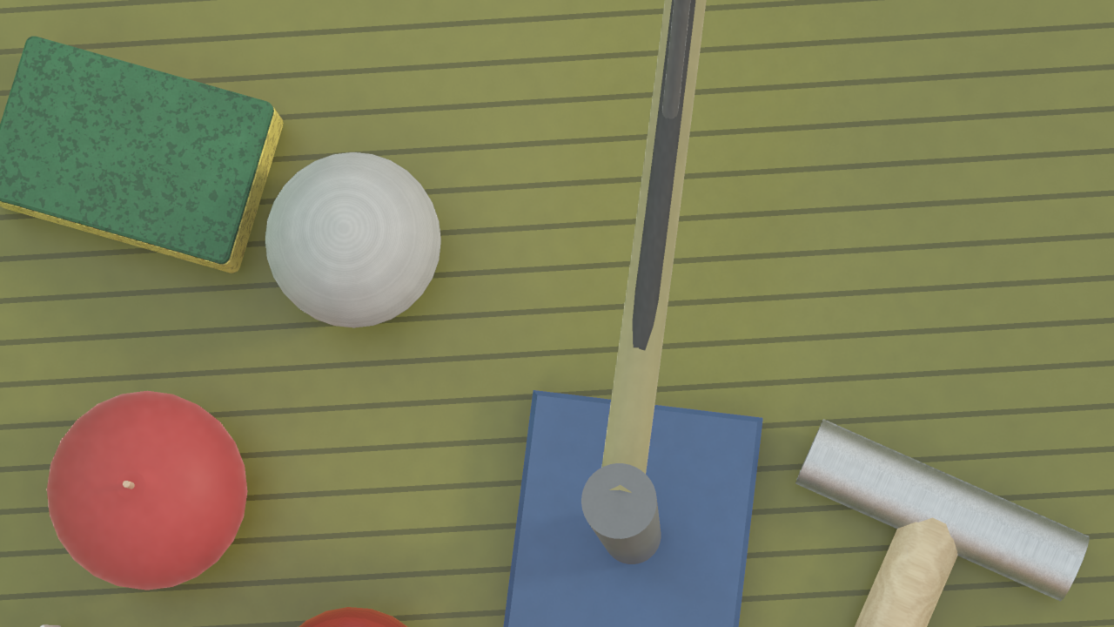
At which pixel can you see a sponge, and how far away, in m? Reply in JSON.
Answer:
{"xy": [135, 153], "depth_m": 1.169}

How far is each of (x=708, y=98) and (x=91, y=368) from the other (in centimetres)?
26.4

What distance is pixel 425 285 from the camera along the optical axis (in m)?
1.157

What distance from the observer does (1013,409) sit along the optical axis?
1.179 meters

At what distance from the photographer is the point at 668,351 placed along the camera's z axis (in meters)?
1.187

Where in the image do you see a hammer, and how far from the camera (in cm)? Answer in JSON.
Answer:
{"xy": [935, 527], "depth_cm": 115.0}

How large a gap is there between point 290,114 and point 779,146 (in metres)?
0.193

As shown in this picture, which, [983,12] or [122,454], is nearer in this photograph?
[122,454]

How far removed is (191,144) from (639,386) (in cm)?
31.0

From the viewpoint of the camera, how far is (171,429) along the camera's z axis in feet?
3.703

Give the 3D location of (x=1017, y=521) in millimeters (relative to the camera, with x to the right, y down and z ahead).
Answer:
(174, 78, 1150)

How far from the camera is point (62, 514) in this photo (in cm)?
113.2

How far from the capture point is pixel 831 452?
115.4 centimetres

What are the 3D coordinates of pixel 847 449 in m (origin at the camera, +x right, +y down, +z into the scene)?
(0.110, 0.052, 1.155)

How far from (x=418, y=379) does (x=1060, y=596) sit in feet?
0.855

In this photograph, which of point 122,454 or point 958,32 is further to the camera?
point 958,32

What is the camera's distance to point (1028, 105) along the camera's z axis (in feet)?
3.911

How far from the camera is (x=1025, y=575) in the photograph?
115.1 centimetres
